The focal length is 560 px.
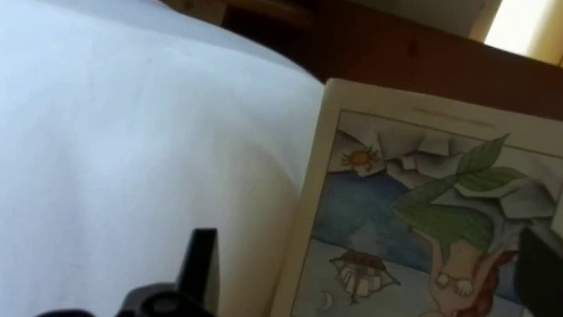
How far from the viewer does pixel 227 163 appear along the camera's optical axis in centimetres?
26.9

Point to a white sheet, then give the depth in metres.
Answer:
[81, 150], 0.234 metres

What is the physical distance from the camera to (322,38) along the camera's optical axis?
497 millimetres

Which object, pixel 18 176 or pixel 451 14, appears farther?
pixel 451 14

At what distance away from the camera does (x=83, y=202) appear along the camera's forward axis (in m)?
0.24

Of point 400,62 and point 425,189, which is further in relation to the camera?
point 400,62

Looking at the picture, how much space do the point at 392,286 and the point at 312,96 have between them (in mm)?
113

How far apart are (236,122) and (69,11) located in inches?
3.60

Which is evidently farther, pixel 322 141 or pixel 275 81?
pixel 275 81

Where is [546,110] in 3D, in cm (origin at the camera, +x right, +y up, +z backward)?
(13.2, 2.4, -28.3)

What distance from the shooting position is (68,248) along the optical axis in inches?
9.38

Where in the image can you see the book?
(355, 211)

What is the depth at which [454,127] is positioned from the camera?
0.26 metres

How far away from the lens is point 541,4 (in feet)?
1.40

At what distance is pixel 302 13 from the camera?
0.52m

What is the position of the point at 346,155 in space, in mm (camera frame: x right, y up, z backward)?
(32, 1, -273)

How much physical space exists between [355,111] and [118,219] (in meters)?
0.12

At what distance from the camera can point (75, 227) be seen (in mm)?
237

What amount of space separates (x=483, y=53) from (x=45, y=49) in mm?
235
